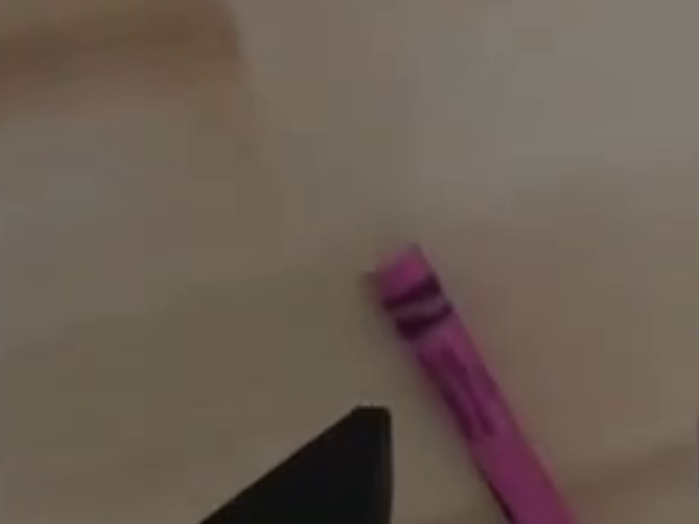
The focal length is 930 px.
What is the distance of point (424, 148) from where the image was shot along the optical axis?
13.2cm

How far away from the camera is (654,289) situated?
137mm

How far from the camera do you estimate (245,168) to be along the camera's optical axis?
131 millimetres

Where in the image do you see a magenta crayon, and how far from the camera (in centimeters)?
(510,470), 13.4 centimeters

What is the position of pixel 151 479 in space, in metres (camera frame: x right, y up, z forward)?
(-0.028, -0.031, 0.136)

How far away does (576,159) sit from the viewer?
0.134 m

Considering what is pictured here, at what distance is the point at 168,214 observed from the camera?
131 millimetres

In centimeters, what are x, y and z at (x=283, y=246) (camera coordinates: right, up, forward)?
(-0.9, 0.2, 13.3)

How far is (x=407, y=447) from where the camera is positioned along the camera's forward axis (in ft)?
0.453

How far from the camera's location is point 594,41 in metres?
0.132

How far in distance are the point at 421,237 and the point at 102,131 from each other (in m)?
0.045

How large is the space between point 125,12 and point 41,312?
0.136 feet

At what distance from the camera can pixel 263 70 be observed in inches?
5.09

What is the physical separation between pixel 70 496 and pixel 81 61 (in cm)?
6.0

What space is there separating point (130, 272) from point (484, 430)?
54mm
